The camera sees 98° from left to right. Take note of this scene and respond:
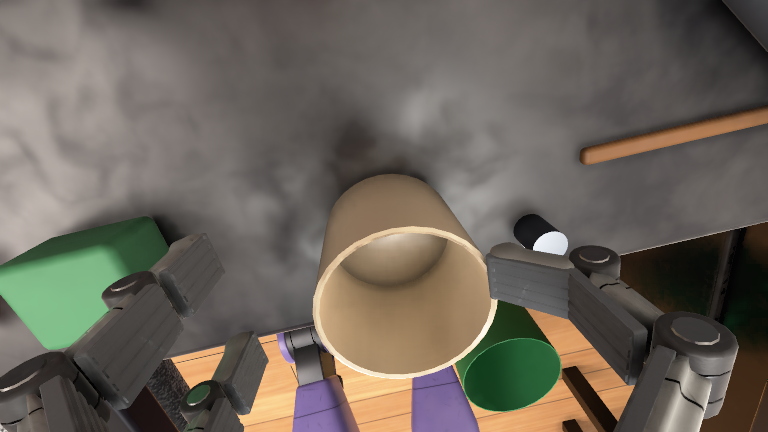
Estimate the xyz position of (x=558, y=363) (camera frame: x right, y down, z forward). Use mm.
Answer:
(490, 414, 946)

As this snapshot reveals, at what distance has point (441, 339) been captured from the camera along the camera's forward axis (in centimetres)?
16.3

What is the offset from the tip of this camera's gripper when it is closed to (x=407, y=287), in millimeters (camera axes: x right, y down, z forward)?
(20, 18, 58)

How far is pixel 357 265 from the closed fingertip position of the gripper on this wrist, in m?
0.055

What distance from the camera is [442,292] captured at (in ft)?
0.614

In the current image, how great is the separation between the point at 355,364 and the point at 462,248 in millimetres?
77

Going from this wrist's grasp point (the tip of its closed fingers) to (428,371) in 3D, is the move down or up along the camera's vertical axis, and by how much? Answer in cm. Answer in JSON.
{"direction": "down", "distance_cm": 4.3}

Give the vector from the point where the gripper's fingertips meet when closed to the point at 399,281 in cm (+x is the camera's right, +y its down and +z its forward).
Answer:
(1.5, 1.5, 6.1)

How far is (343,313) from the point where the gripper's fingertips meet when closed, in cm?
3.2

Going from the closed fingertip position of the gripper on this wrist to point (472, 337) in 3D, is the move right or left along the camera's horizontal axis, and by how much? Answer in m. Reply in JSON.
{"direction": "right", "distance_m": 0.045}

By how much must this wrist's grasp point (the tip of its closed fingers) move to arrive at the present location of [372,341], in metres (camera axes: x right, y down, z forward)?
(0.000, 0.035, 0.014)

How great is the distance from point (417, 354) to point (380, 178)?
0.090 metres

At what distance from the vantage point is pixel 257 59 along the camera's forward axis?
0.162 m

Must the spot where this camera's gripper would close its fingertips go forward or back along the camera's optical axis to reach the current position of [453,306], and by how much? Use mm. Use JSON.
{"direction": "forward", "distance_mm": 21}

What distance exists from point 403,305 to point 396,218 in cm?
8.3

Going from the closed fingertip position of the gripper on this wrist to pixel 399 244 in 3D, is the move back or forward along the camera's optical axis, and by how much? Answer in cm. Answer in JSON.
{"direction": "forward", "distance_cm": 5.1}

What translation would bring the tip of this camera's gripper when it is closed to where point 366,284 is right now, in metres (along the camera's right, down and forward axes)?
(-0.006, 0.016, 0.058)

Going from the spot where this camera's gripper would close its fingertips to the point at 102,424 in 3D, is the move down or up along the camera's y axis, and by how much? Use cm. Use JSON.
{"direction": "down", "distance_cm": 2.3}

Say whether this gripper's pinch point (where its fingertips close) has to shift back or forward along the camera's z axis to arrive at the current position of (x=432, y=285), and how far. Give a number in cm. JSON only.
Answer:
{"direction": "forward", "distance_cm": 4.7}

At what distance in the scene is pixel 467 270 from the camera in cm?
16.9
